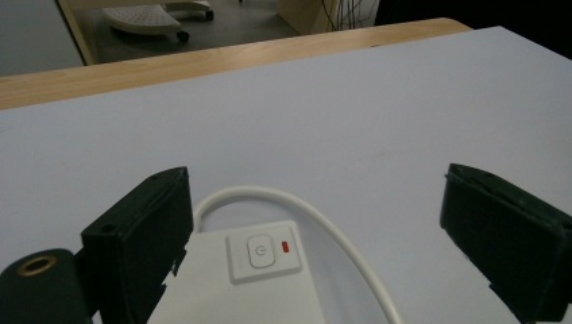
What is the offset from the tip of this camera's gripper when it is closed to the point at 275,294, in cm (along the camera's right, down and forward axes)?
(-1.5, 6.0, 3.3)

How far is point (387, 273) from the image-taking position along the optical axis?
0.183 meters

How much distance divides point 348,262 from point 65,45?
1371mm

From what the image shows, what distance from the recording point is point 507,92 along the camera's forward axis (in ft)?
1.180

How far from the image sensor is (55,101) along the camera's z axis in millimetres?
264

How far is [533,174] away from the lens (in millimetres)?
260

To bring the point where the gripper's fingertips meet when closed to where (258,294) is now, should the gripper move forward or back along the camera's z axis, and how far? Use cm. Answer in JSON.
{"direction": "forward", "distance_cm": 3.2}

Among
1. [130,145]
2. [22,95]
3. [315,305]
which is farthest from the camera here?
[22,95]

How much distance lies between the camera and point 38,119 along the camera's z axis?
0.247 metres

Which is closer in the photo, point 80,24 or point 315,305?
point 315,305

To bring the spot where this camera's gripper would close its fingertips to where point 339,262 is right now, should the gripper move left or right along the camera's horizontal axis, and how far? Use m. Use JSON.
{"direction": "right", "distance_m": 0.024}

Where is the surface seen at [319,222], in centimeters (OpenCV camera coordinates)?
(2.2, 3.9, 18.9)

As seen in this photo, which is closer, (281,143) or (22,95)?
(281,143)

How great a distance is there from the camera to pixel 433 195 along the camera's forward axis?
0.762 feet

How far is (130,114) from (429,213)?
26.6 cm

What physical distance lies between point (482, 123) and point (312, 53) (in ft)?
0.758

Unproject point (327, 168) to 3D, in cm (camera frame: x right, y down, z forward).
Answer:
(3.5, 0.5, 24.1)

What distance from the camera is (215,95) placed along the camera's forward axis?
0.969 ft

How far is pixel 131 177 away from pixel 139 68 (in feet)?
0.626

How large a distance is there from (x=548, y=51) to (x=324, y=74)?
0.399m

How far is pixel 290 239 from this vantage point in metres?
0.165

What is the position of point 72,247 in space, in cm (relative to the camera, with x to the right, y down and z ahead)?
(-12.8, 5.2, 17.5)

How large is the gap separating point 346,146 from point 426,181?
0.073 meters

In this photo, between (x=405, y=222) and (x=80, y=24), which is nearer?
(x=405, y=222)

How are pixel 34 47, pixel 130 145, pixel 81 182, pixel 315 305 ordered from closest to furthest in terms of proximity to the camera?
pixel 315 305 < pixel 81 182 < pixel 130 145 < pixel 34 47

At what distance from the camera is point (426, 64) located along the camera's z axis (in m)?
0.391

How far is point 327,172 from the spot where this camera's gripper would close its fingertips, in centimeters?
12.8
